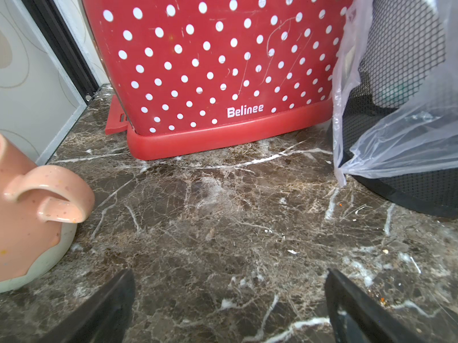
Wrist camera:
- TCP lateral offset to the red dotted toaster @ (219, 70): 0.9 centimetres to the left
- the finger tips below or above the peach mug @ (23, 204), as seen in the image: Below
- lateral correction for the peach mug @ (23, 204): Left
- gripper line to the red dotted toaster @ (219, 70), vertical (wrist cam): 8.6 centimetres up
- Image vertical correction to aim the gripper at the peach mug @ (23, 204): Up
